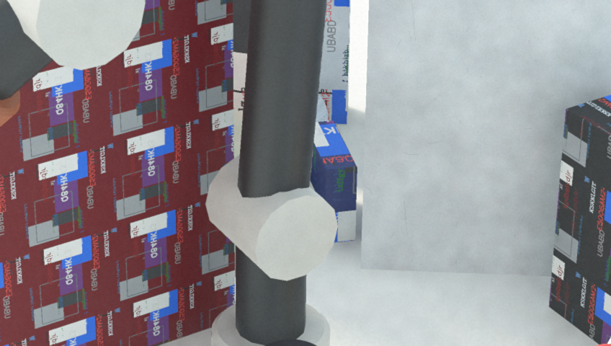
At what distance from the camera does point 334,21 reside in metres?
1.759

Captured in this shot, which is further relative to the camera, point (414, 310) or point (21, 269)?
point (414, 310)

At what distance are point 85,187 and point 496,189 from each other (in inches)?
13.46

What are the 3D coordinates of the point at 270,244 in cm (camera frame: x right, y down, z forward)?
(-2.4, 4.9, 138.2)

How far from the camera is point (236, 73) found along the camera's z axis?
1609 mm

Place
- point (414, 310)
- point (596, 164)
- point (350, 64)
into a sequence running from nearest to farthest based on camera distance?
1. point (596, 164)
2. point (414, 310)
3. point (350, 64)

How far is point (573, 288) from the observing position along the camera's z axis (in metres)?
1.520

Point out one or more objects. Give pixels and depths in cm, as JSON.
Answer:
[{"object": "box", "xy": [335, 177], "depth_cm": 160.3}]

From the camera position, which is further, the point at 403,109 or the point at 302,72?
the point at 403,109

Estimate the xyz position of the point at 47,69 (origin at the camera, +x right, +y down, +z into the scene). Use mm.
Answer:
(-173, -70, 1340)

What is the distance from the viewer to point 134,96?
1389 mm

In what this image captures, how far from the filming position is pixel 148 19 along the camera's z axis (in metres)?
1.367

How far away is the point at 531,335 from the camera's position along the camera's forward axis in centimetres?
152.1

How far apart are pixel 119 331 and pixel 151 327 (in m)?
0.027

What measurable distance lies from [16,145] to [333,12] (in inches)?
18.69

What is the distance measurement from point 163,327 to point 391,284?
19.6cm

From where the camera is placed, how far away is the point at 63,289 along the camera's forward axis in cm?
142.9

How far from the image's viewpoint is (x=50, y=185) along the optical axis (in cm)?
138.3
